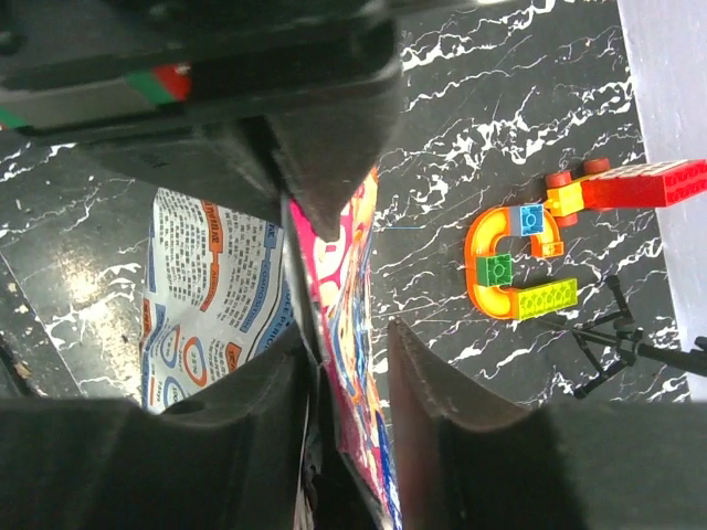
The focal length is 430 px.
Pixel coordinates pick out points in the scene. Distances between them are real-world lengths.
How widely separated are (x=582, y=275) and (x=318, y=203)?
1.792ft

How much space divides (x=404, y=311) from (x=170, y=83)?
422 mm

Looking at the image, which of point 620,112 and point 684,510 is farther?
point 620,112

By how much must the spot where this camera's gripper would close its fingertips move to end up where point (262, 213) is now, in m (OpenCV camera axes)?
(-0.021, -0.033, -0.044)

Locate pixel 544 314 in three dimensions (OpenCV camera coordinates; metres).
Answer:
(0.236, 0.056, 0.537)

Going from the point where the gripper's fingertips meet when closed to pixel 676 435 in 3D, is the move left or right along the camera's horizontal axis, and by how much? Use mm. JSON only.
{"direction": "right", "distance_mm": 26}

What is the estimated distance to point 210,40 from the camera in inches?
1.88

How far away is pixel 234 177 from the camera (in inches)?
3.20

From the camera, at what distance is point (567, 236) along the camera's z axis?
0.54m

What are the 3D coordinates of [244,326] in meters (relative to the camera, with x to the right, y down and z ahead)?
(-0.048, 0.025, 0.189)

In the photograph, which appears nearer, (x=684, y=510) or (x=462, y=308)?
(x=684, y=510)

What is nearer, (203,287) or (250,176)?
(250,176)

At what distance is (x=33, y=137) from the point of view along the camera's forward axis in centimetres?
6.4

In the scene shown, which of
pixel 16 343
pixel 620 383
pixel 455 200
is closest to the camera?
pixel 16 343

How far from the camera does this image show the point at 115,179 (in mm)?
351

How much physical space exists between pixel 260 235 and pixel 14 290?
0.27m

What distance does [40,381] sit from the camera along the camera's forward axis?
13.81 inches

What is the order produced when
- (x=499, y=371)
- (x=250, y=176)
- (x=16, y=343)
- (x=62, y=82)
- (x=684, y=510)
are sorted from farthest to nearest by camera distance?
(x=499, y=371) → (x=16, y=343) → (x=250, y=176) → (x=62, y=82) → (x=684, y=510)

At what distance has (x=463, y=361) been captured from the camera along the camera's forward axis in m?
0.50

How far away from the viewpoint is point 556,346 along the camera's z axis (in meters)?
0.55

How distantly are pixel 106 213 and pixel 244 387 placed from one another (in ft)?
1.08

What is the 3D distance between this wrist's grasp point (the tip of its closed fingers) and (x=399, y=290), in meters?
0.31

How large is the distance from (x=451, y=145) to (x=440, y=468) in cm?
45.0

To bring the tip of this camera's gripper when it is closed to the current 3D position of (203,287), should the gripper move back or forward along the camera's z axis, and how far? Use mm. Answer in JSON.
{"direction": "forward", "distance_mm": 71}

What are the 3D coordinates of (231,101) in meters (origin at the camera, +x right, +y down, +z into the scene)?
(-0.016, -0.023, 0.058)

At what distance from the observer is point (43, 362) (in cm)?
35.0

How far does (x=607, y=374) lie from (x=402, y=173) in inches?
13.59
